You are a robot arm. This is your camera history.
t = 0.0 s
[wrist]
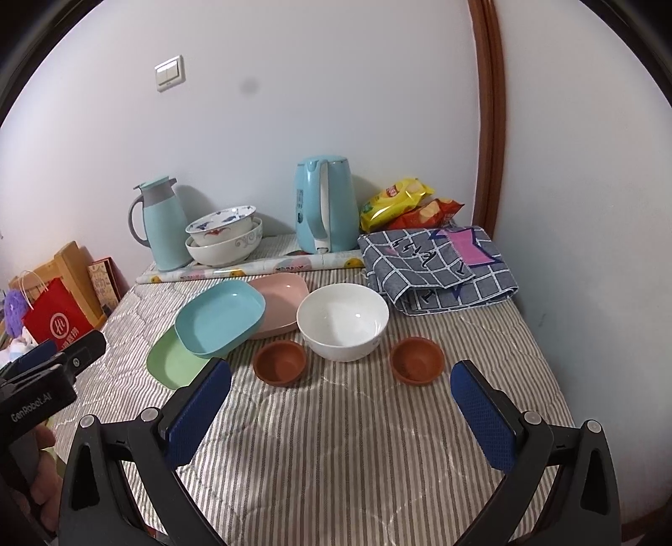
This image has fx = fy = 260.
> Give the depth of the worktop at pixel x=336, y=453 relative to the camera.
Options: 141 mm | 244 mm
244 mm
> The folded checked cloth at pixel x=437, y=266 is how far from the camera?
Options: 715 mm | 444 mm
444 mm
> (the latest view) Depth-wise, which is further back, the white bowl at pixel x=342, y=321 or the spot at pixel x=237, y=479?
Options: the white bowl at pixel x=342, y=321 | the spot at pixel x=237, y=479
the white bowl at pixel x=342, y=321
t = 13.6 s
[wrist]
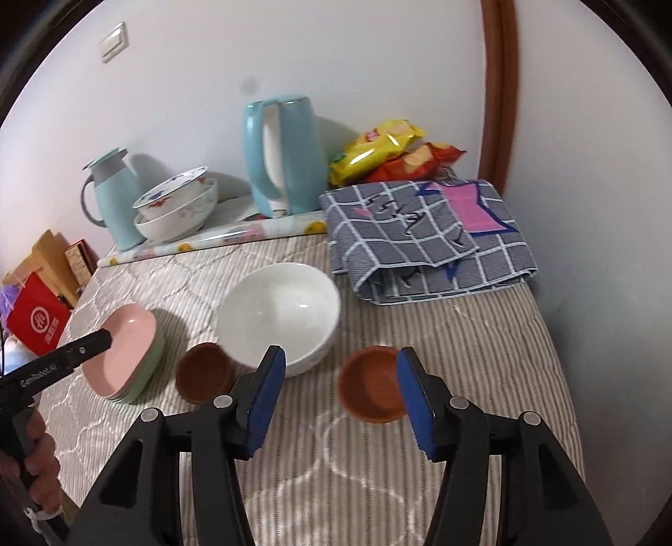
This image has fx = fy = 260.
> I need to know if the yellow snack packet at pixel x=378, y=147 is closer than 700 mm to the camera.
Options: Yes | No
Yes
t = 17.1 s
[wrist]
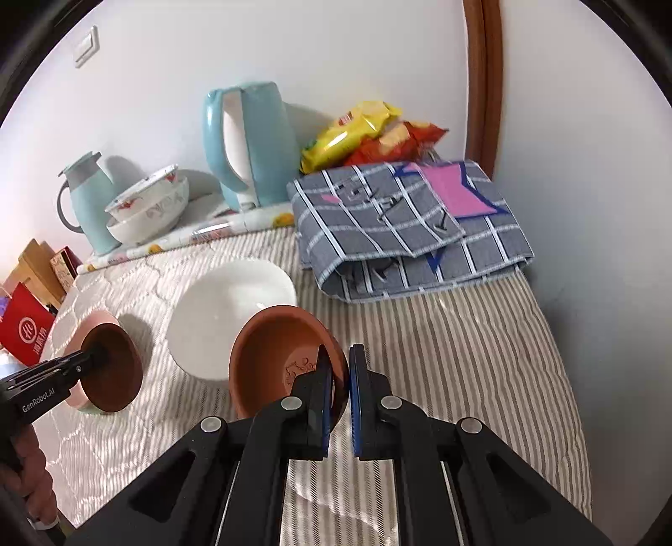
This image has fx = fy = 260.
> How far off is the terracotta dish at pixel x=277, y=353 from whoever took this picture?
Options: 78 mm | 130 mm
130 mm
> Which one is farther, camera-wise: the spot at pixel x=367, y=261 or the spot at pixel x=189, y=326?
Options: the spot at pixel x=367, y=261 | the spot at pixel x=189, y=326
the spot at pixel x=367, y=261
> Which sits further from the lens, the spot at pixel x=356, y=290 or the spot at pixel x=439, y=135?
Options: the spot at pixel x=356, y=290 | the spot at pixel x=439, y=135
the spot at pixel x=439, y=135
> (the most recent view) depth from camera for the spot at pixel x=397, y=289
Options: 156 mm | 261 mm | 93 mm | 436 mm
261 mm
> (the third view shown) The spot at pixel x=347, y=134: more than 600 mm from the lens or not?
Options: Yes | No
No
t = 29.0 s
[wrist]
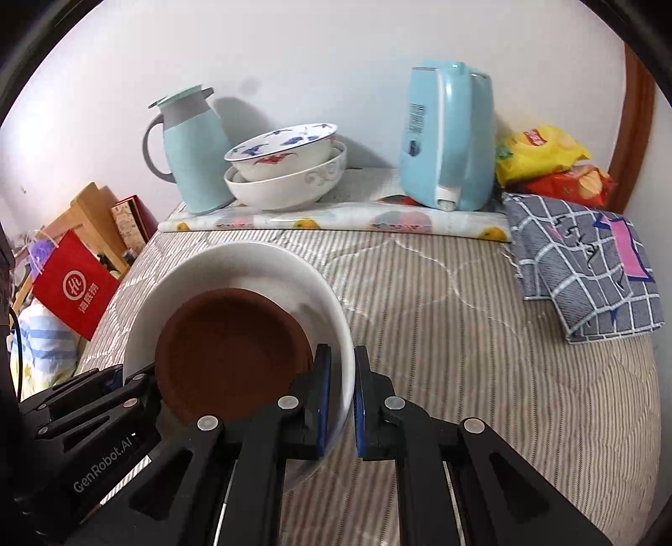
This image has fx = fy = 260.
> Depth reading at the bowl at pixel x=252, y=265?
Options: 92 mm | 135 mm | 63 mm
135 mm
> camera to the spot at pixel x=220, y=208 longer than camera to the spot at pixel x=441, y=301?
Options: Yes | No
Yes
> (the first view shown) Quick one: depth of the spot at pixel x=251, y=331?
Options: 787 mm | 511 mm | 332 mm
332 mm
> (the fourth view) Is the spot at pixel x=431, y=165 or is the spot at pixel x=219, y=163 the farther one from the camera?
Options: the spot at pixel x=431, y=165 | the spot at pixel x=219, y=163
the spot at pixel x=219, y=163
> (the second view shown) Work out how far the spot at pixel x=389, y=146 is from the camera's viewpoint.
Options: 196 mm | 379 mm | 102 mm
379 mm
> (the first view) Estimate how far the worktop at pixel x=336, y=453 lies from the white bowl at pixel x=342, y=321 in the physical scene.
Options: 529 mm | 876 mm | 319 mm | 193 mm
193 mm
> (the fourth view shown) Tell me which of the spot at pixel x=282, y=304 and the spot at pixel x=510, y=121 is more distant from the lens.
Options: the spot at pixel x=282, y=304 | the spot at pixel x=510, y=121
the spot at pixel x=510, y=121
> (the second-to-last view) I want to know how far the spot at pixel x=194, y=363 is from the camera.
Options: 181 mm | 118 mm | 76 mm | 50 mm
181 mm
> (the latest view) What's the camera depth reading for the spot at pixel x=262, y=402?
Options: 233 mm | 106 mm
106 mm
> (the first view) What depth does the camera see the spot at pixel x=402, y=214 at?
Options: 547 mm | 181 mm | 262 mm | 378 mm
547 mm
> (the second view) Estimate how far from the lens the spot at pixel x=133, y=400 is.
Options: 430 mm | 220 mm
220 mm
